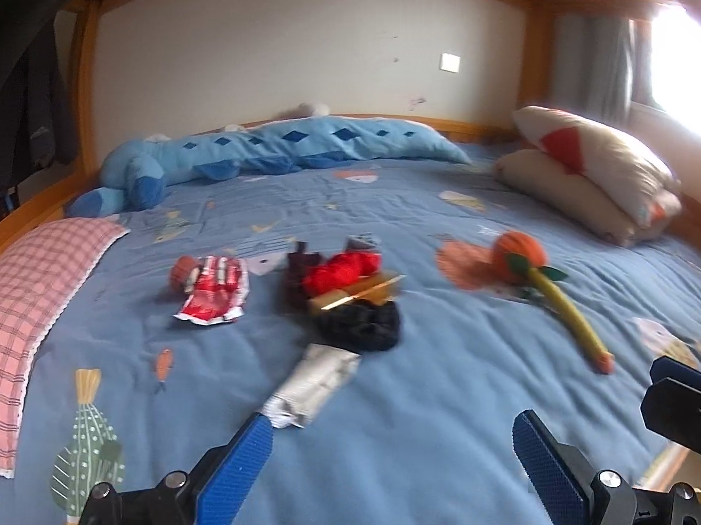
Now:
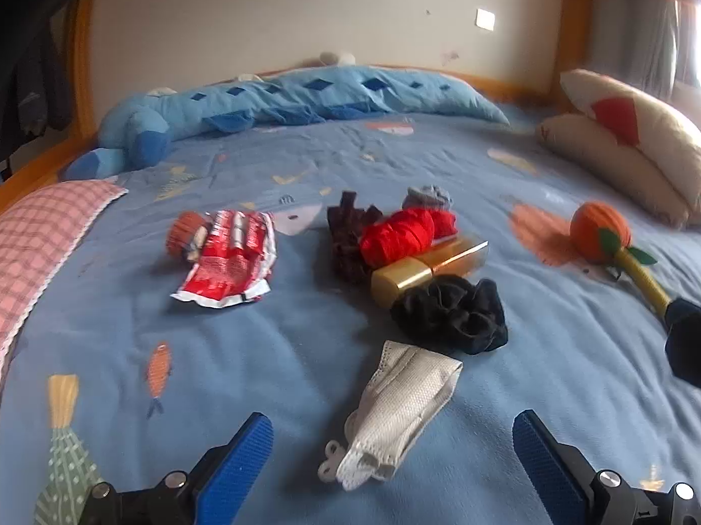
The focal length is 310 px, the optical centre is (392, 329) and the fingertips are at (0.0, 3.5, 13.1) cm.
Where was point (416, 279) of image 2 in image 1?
[338, 304]
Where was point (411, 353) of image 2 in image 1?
[324, 349]
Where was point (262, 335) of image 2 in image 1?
[235, 342]
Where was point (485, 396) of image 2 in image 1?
[378, 378]
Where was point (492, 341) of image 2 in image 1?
[382, 342]
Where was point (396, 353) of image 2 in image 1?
[316, 350]
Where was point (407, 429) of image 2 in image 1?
[315, 394]
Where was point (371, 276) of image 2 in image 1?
[307, 303]
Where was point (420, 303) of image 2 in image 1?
[332, 318]
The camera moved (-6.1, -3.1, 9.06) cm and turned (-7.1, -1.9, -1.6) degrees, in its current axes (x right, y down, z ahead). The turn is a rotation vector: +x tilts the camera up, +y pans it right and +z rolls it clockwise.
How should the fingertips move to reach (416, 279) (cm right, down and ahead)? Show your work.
Match in image 1: (338, 304)
Lens distortion: small
With the camera's turn undone = (338, 304) rotated by (7.1, 1.9, 1.6) degrees = (349, 264)
Shift in x = 349 - 416 = -67 px
Pixels from centre = 349 - 392 = -43 px
Depth = (focal length * move right - pixels from centre * move ahead) / shift = (310 * (-6.1) - (-43) * 9.06) / (-67) = (-1891 - (-389.58)) / (-67) = -1501.42 / (-67) = 22.4 cm
Right of the camera = (x - centre x) * depth / focal length = (416 - 392) * 22.4 / 310 = 1.7 cm
Down from the camera = (y - centre y) * depth / focal length = (279 - 329) * 22.4 / 310 = -3.6 cm
From the fingertips = (right, down, depth) - fingertips = (1.7, -3.6, 22.4) - (0.0, 3.5, 13.1) = (1.7, -7.1, 9.3) cm
Between the fingers? no
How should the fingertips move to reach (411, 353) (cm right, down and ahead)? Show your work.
Match in image 1: (324, 349)
Lens distortion: small
With the camera's turn undone = (324, 349) rotated by (7.1, 1.9, 1.6) degrees = (335, 309)
Shift in x = 335 - 411 = -76 px
Pixels from centre = 335 - 392 = -57 px
Depth = (focal length * move right - pixels from centre * move ahead) / shift = (310 * (-6.1) - (-57) * 9.06) / (-76) = (-1891 - (-516.42)) / (-76) = -1374.58 / (-76) = 18.1 cm
Right of the camera = (x - centre x) * depth / focal length = (411 - 392) * 18.1 / 310 = 1.1 cm
Down from the camera = (y - centre y) * depth / focal length = (353 - 329) * 18.1 / 310 = 1.4 cm
From the fingertips = (right, down, depth) - fingertips = (1.1, 1.4, 18.1) - (0.0, 3.5, 13.1) = (1.1, -2.1, 5.0) cm
Between the fingers? no
